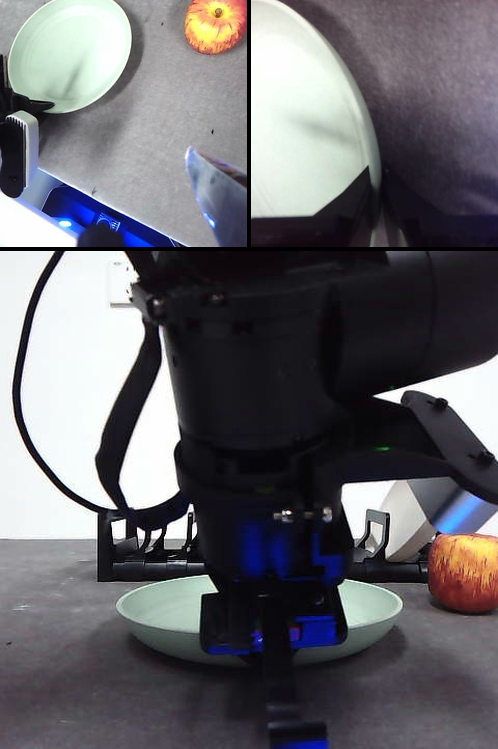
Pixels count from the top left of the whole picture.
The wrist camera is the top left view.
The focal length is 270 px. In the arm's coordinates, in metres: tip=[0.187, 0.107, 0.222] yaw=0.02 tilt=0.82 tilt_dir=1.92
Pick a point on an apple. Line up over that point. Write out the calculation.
Apple: pixel (217, 18)
Where the gripper would land: (151, 191)
Offset right in the picture ≈ 0.091 m
Offset up in the picture ≈ 0.172 m
Picture right, in the arm's axes = (cos(yaw), sin(yaw)) = (cos(0.02), sin(0.02)) = (1.000, 0.020)
Picture up, in the arm's axes = (-sin(yaw), cos(yaw)) = (-0.020, 1.000)
Move = offset right × picture right + offset up × picture up = 0.091 × (1.000, 0.020) + 0.172 × (-0.020, 1.000) = (0.088, 0.174) m
New position = tip + move = (0.187, 0.107) + (0.088, 0.174) = (0.275, 0.281) m
Length of the move = √(0.088² + 0.174²) = 0.195 m
Already lined up (within 0.02 m)? 0.195 ≥ 0.02, so no
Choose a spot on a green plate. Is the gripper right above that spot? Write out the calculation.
Green plate: pixel (73, 49)
Where the gripper would land: (151, 191)
Offset right in the picture ≈ -0.108 m
Offset up in the picture ≈ 0.213 m
Picture right, in the arm's axes = (cos(yaw), sin(yaw)) = (cos(0.02), sin(0.02)) = (1.000, 0.020)
Picture up, in the arm's axes = (-sin(yaw), cos(yaw)) = (-0.020, 1.000)
Move = offset right × picture right + offset up × picture up = -0.108 × (1.000, 0.020) + 0.213 × (-0.020, 1.000) = (-0.112, 0.211) m
New position = tip + move = (0.187, 0.107) + (-0.112, 0.211) = (0.075, 0.318) m
Length of the move = √((-0.112)² + 0.211²) = 0.239 m
Lined up (within 0.02 m)? 0.239 ≥ 0.02, so no
